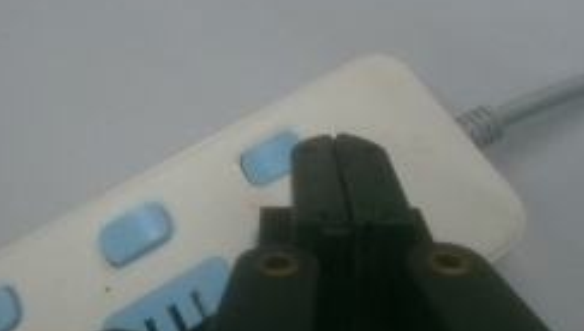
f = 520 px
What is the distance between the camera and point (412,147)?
about 14.9 cm

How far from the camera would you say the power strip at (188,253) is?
about 13.7 cm

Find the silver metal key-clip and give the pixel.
not in this picture

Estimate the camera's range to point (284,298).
about 6.6 cm

